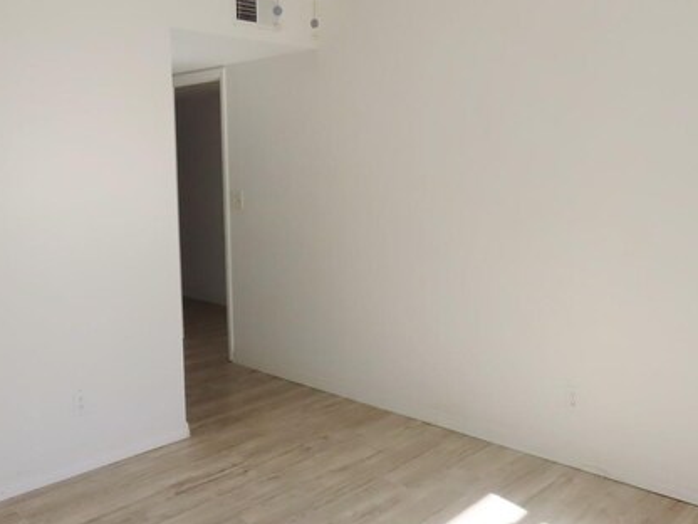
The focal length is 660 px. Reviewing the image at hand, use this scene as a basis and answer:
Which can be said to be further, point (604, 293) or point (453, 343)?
point (453, 343)

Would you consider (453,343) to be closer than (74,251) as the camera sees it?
No

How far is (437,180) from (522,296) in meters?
0.79

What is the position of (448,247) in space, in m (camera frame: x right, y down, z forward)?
(0.55, -0.08, 3.64)

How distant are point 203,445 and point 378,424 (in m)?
0.99

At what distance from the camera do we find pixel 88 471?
3.27 m

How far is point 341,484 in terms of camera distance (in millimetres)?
3129

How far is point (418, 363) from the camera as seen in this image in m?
3.88

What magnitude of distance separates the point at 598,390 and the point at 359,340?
1506 mm

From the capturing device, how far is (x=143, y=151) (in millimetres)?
3347

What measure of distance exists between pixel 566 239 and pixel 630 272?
1.08 ft

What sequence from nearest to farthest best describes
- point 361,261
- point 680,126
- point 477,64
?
point 680,126 < point 477,64 < point 361,261

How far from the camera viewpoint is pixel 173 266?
11.7 ft

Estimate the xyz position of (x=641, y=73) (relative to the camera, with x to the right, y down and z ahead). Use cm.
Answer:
(126, -81, 284)

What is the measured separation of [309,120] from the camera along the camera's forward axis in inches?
166

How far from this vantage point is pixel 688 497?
115 inches

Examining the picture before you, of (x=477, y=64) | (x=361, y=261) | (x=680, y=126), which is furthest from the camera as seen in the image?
(x=361, y=261)

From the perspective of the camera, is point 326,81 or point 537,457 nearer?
point 537,457

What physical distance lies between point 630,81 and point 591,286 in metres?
0.93

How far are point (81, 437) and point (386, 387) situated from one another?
1750 millimetres

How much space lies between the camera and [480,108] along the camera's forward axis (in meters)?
3.40

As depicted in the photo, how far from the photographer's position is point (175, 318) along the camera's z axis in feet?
11.7

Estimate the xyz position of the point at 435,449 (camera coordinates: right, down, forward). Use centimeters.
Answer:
(45, 98, 350)
